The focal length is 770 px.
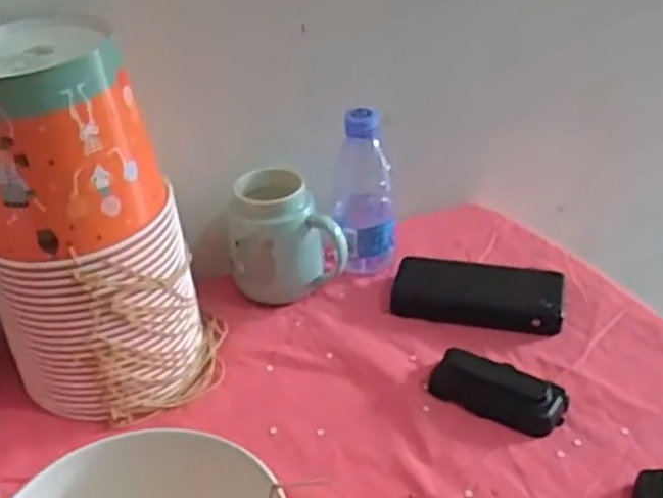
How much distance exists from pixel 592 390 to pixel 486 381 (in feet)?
0.29

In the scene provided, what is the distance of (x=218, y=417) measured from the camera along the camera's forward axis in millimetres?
631

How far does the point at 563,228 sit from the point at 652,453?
511mm

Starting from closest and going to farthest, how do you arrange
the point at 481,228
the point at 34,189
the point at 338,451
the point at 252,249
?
the point at 34,189 < the point at 338,451 < the point at 252,249 < the point at 481,228

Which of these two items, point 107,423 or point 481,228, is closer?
point 107,423

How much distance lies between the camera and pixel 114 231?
57.1 centimetres

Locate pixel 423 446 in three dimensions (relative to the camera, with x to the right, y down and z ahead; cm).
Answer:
(7.2, 15.7, 60.5)

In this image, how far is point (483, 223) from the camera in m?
0.88

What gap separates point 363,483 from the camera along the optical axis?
577 millimetres

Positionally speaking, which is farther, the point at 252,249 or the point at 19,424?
the point at 252,249

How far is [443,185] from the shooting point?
955 mm

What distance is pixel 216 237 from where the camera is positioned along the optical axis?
31.06 inches

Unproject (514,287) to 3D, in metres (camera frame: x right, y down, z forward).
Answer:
(0.169, 0.039, 0.736)

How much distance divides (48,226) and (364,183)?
0.34m

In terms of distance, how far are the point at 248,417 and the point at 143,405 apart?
0.302ft

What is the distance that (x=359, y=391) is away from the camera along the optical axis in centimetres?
66.2

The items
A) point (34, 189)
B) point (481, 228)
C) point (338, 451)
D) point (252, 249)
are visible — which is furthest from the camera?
point (481, 228)

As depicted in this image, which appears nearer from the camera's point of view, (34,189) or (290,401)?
(34,189)

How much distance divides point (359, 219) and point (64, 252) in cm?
34.7

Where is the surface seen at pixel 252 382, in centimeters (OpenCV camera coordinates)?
(-7.0, 11.9, 66.9)

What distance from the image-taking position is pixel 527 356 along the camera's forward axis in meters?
0.69

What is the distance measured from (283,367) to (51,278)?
0.22m

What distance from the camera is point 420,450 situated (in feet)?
1.97
